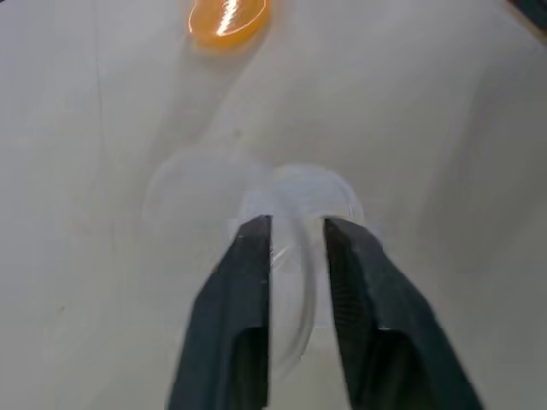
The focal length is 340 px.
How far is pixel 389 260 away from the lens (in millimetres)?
72

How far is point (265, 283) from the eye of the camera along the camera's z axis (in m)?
0.067

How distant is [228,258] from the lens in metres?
0.072

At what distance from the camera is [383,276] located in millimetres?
67

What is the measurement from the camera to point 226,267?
7.0 cm

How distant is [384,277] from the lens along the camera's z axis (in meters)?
0.067

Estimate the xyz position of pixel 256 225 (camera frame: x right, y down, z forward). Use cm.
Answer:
(-0.4, 0.5, 8.6)

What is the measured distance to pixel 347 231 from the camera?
0.273 ft

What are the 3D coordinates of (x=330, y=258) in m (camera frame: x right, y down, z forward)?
(0.015, 0.014, 0.092)

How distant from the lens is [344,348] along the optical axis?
0.077 m

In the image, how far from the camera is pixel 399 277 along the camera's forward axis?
68 mm
